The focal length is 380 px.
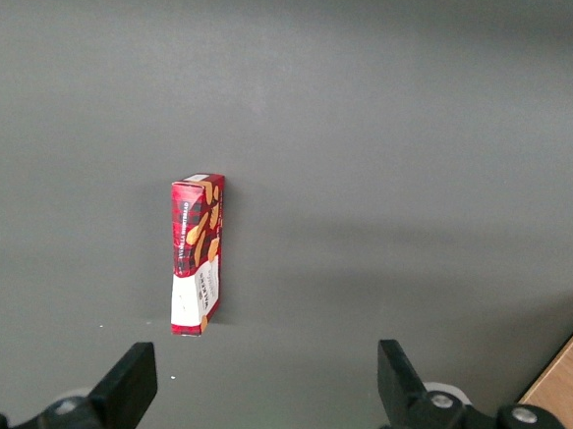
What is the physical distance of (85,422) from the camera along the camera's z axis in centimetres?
8.9

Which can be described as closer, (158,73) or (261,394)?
(158,73)

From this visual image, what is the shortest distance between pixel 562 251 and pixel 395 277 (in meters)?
0.25

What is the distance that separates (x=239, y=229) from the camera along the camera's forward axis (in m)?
0.55

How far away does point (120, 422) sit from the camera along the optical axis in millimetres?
112

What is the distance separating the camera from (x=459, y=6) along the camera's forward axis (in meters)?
0.48

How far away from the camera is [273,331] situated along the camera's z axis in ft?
1.94

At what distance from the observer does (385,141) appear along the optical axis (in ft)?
1.71

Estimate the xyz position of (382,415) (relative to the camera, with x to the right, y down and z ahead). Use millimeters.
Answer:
(170, 355, 658)

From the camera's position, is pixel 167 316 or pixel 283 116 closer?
pixel 283 116

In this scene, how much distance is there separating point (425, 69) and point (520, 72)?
0.13m

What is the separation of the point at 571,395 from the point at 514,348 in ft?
0.29

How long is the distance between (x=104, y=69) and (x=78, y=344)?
0.42 meters

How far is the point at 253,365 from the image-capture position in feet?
2.00

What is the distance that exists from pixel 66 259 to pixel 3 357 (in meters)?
0.21

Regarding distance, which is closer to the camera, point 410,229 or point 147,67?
point 147,67

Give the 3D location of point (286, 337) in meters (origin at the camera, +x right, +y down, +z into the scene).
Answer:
(0.000, 0.193, 0.595)

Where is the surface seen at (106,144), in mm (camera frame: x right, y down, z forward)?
(-248, -96, 529)

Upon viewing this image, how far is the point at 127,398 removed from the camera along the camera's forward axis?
115mm

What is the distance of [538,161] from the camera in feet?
1.72

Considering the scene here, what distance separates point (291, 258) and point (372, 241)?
0.12 metres
